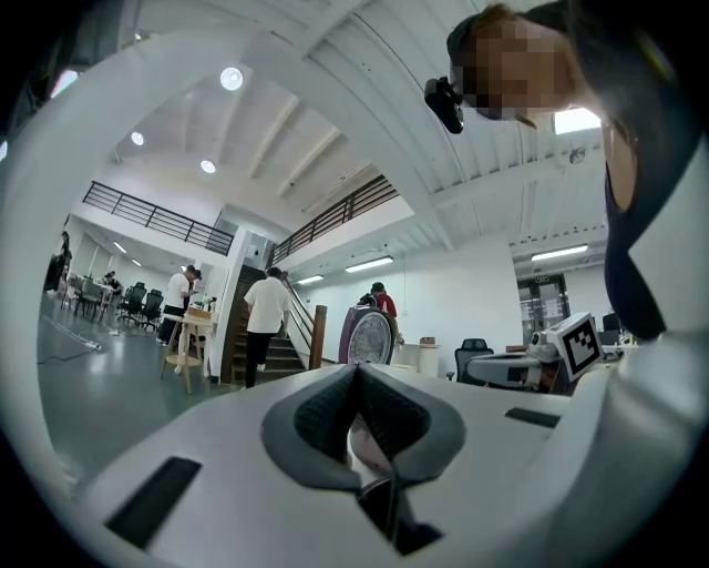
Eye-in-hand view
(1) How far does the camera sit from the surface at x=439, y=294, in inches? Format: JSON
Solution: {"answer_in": 109.8}
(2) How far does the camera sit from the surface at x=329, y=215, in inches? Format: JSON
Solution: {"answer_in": 144.5}
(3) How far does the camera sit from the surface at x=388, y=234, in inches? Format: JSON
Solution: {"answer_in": 98.6}
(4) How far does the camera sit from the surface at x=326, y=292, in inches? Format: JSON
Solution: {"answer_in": 186.3}
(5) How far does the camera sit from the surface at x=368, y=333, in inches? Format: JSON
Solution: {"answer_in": 20.8}
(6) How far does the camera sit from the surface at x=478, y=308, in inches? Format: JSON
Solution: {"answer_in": 90.5}
